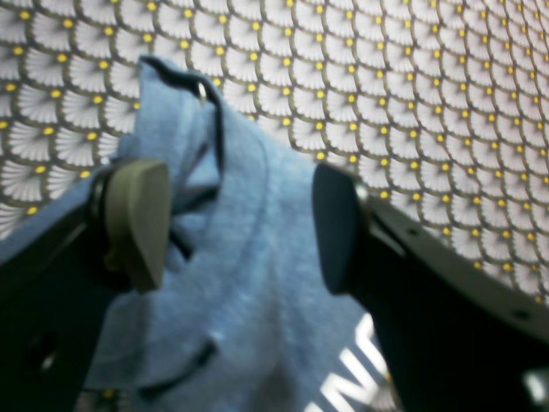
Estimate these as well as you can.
Operator: Estimate the camera's range to the surface at (424, 109). In centimeters, please.
Robot: Approx. 28.4 cm.
Operator: Is distance camera to the surface at (460, 209) smaller than 20 cm? Answer yes or no.
Robot: No.
Operator: Estimate, in the real 3D scene, the distance from the surface at (424, 109) to the surface at (496, 78). In centimeters, please.
Robot: Approx. 9.0 cm.
Operator: Determine whether the surface at (496, 78) is located at a distance greater than 59 cm from the camera. Answer yes or no.
Robot: No.
Operator: How far is the surface at (372, 71) from the surface at (149, 59) in centimeters?
Robot: Approx. 18.2 cm.
Operator: Quick one: depth of the surface at (112, 22) in centimeters?
Robot: Approx. 22.1 cm.
Operator: What's the camera depth reading for the surface at (149, 59) in centimeters?
Robot: Approx. 22.2 cm.
